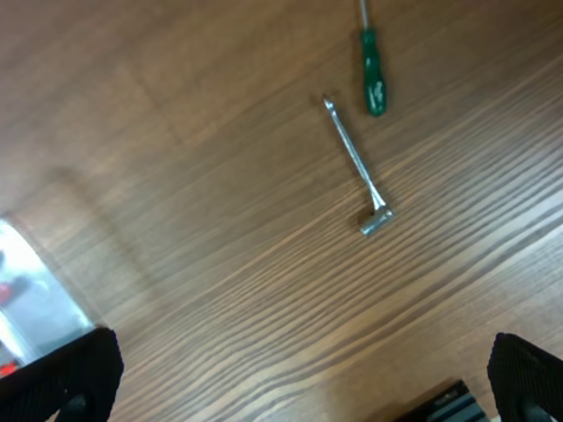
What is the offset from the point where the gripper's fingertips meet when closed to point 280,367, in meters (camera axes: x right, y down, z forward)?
(-0.005, 0.128, 0.299)

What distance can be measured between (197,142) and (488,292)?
321 millimetres

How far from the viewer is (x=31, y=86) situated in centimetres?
36.2

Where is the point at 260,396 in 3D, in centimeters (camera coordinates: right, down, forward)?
(-2.1, 19.6, 40.1)

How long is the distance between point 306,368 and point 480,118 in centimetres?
30.0

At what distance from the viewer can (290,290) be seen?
37.9cm

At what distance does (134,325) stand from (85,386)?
0.339 m

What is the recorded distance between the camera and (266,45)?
343mm

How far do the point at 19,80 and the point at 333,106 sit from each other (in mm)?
290

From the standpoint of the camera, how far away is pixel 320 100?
1.140 ft

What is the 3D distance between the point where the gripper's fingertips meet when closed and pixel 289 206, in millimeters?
273

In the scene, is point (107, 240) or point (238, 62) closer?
point (238, 62)

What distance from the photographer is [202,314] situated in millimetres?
389

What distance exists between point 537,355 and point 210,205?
320 millimetres

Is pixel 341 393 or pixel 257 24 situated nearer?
pixel 257 24

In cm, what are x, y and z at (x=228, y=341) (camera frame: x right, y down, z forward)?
(-5.4, 13.4, 39.2)

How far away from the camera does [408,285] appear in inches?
14.64

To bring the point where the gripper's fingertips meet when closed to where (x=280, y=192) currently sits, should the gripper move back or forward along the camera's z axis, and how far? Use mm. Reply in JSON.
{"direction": "forward", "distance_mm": 269}

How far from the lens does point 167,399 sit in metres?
0.407

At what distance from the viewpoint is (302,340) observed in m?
0.388

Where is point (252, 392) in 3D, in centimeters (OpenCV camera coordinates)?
(-2.9, 19.0, 40.0)

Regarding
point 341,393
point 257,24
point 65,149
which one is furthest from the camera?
point 341,393

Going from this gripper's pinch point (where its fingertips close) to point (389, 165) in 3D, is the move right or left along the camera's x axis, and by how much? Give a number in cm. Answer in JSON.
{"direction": "right", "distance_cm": 9.7}

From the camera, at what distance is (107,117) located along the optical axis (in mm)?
362

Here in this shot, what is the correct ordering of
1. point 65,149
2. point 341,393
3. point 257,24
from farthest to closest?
point 341,393, point 65,149, point 257,24

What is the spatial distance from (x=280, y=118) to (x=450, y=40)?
6.65 inches

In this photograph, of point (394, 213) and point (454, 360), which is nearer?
point (394, 213)
